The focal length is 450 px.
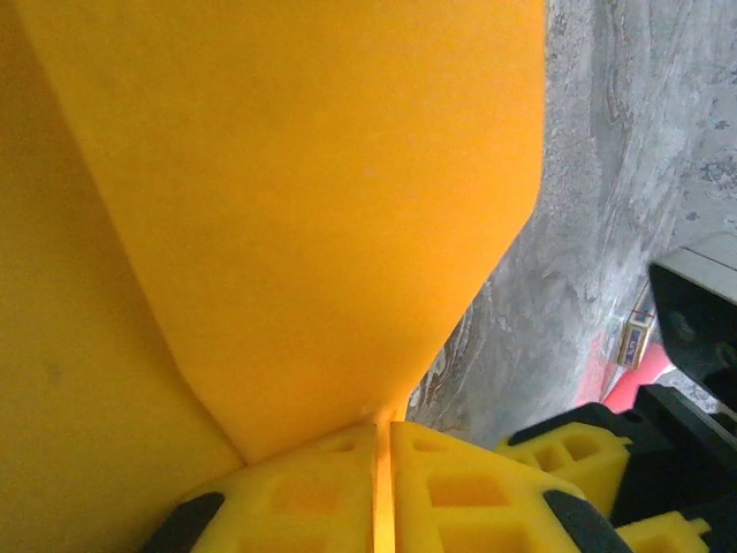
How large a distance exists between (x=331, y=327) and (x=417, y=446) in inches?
1.01

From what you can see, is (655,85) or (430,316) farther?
(655,85)

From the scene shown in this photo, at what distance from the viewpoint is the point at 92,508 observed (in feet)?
0.175

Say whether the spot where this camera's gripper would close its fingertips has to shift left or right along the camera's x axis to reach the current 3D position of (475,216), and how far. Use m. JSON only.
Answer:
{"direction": "right", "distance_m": 0.021}

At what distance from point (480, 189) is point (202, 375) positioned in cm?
6.7

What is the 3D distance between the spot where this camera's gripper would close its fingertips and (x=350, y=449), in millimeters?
18

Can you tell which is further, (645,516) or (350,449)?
(645,516)

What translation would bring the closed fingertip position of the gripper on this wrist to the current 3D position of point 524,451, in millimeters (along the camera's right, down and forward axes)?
(51, 25, 63)

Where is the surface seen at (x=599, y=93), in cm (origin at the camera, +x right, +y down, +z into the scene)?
(8.3, -6.8, 16.5)

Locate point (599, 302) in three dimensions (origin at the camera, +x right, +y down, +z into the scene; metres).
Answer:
(0.141, 0.016, 0.282)

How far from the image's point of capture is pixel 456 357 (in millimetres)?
127

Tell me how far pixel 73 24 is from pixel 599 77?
16.9cm

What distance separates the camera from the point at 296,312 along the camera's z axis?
0.237 feet

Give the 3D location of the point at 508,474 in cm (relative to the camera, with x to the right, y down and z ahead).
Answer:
(2.0, 2.9, 6.7)

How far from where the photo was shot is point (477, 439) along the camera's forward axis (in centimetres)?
16.4

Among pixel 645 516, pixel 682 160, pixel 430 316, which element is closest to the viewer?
pixel 430 316

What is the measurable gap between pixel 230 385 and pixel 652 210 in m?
0.385

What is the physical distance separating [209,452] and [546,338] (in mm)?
170

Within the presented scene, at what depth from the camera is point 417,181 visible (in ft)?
0.267

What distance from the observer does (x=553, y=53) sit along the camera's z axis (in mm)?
122

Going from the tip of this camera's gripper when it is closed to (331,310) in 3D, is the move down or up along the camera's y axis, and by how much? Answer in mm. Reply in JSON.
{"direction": "up", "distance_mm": 29}

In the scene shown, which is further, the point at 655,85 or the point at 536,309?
the point at 655,85

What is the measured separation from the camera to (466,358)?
0.134 meters

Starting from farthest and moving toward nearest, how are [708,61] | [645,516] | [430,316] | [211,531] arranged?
1. [708,61]
2. [645,516]
3. [430,316]
4. [211,531]

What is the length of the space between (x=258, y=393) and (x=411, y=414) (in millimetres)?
54

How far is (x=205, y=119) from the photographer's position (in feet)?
0.166

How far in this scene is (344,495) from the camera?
0.204 ft
